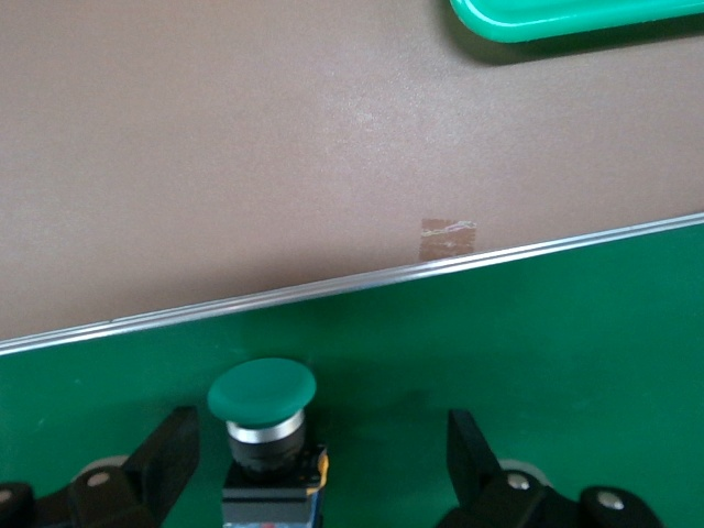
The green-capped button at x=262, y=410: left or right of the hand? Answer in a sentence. The green-capped button at x=262, y=410 lies to the gripper's left.
